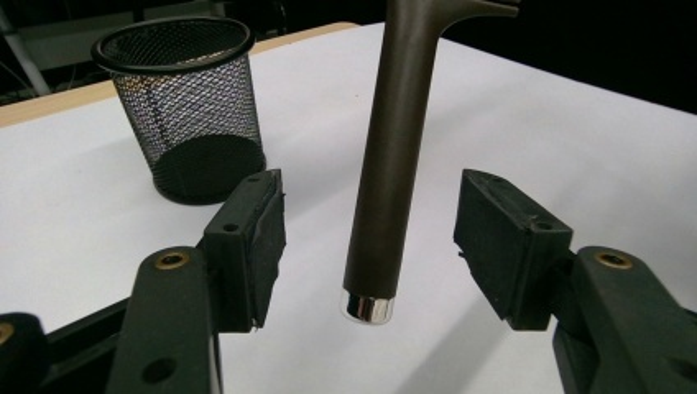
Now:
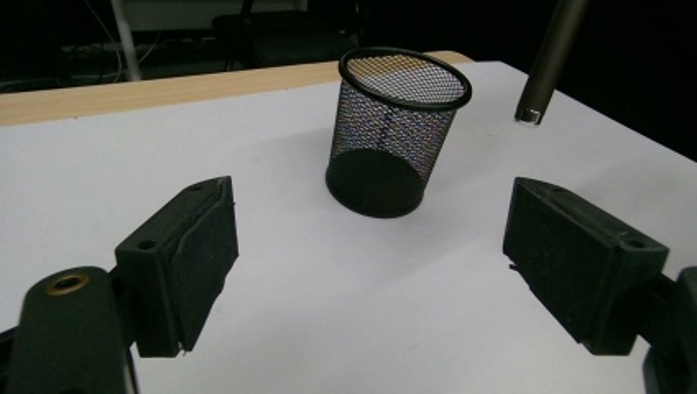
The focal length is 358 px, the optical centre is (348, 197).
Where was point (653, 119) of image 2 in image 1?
[558, 50]
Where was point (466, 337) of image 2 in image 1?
[279, 314]
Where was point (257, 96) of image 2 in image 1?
[97, 104]
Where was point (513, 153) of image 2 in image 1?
hidden
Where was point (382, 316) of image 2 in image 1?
hidden
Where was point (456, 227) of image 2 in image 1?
[295, 196]
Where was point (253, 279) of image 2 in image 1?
[31, 303]
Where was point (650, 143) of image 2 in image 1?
[534, 71]
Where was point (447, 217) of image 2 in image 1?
[288, 188]
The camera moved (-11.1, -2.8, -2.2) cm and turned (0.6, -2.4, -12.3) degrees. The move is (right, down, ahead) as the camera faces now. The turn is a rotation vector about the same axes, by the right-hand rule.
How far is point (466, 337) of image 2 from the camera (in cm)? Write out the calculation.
In image 1: (279, 314)
Lens distortion: small
Corrected for the turn = (279, 314) rotated by (-0.6, 2.4, 12.3) degrees = (271, 301)
Disparity in x = 271 - 466 = -195 px
Pixels from centre = 271 - 348 = -77 px
Depth = (focal length * move right - pixels from centre * move ahead) / disparity = (358 * (-11.1) - (-77) * (-2.2)) / (-195) = (-3973.8 - 169.4) / (-195) = -4143.2 / (-195) = 21.2 cm
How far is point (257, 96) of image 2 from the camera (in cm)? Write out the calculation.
In image 1: (97, 104)
Lens distortion: small
Corrected for the turn = (97, 104) rotated by (-0.6, 2.4, 12.3) degrees = (144, 62)
Disparity in x = 144 - 257 = -113 px
Pixels from centre = 144 - 348 = -204 px
Depth = (focal length * move right - pixels from centre * move ahead) / disparity = (358 * (-11.1) - (-204) * (-2.2)) / (-113) = (-3973.8 - 448.8) / (-113) = -4422.6 / (-113) = 39.1 cm
